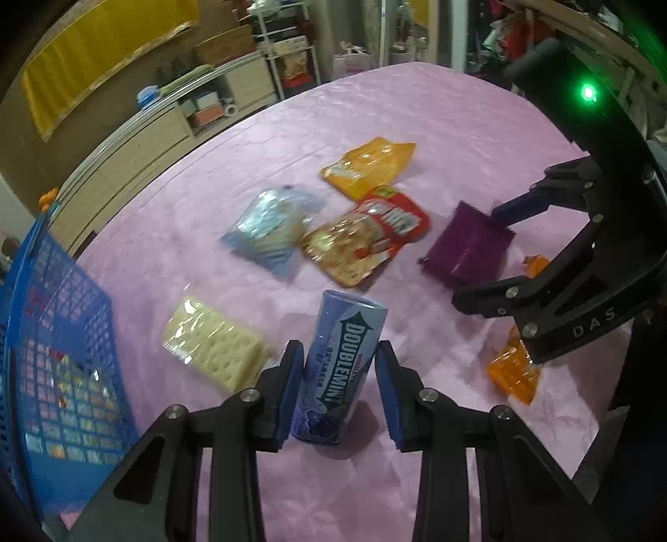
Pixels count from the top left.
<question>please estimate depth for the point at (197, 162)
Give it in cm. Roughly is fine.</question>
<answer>I'd say 29 centimetres.</answer>
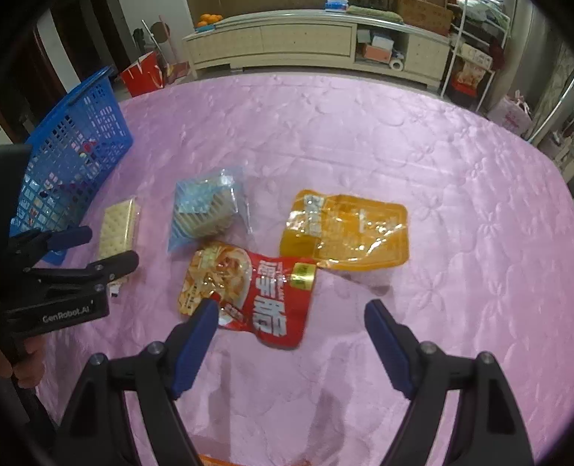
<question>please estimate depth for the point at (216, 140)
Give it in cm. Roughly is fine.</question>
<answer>I'd say 23 centimetres.</answer>
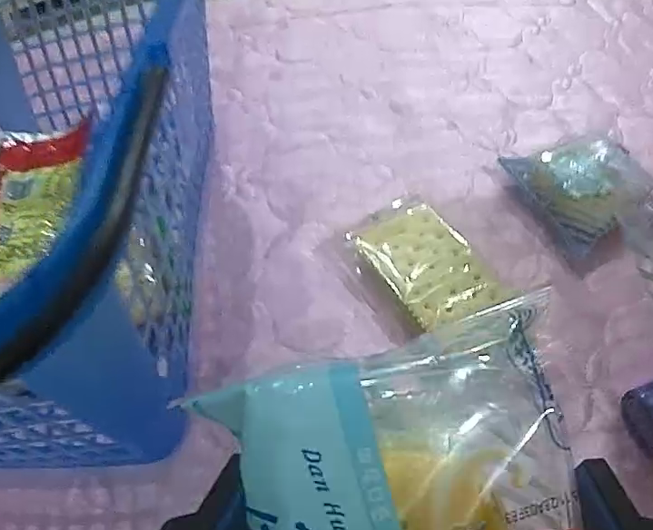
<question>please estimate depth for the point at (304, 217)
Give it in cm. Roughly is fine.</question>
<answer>I'd say 27 centimetres.</answer>
